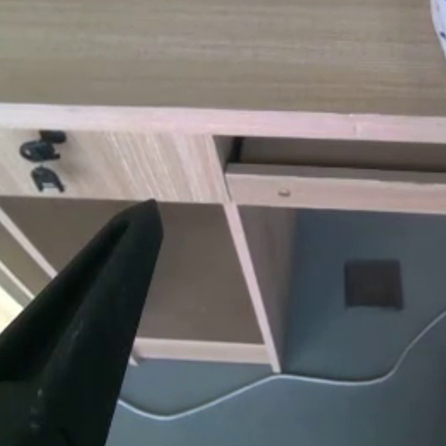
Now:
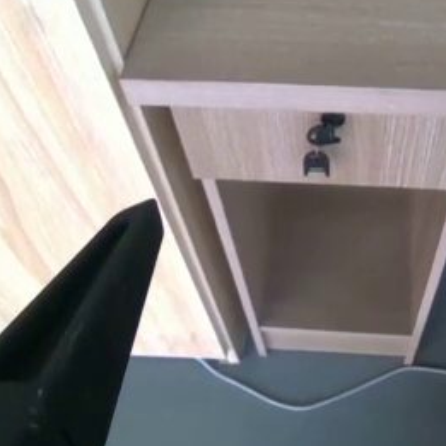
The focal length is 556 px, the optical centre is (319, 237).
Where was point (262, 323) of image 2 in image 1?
hidden
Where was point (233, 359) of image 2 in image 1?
hidden
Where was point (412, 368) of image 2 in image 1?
[281, 376]
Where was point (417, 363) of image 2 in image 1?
[286, 371]
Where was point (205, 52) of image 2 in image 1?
out of view
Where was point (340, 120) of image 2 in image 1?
[61, 137]
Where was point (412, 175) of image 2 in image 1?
[162, 189]
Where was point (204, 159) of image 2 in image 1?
out of view
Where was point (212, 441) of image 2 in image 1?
out of view
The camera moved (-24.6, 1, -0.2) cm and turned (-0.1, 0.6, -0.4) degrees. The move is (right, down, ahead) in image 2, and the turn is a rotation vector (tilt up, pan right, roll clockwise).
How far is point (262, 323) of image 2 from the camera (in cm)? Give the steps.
In image 1: hidden, so can't triangulate
Depth: about 89.3 cm
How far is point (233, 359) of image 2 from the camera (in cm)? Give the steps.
In image 1: hidden, so can't triangulate
Depth: about 94.7 cm
